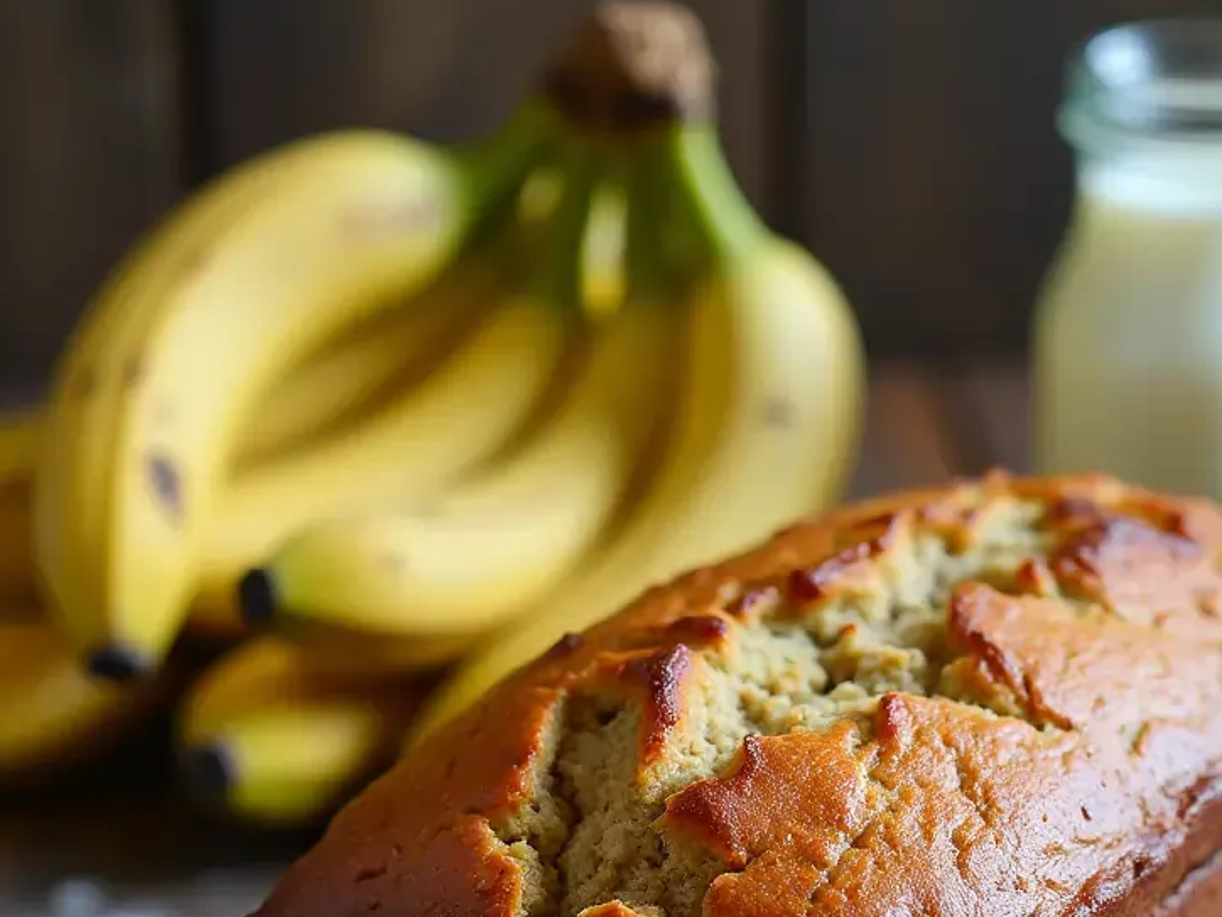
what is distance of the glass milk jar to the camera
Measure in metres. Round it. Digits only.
0.91
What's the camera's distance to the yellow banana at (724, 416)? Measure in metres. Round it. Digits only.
0.89
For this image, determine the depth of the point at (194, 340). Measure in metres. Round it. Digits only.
0.87
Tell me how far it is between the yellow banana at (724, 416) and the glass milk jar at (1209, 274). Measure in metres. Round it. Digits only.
0.11
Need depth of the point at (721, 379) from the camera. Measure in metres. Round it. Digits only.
0.89
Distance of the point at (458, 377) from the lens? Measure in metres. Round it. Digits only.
0.91
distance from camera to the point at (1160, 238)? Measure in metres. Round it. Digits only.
0.91
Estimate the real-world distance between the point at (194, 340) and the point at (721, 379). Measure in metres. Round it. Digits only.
0.12
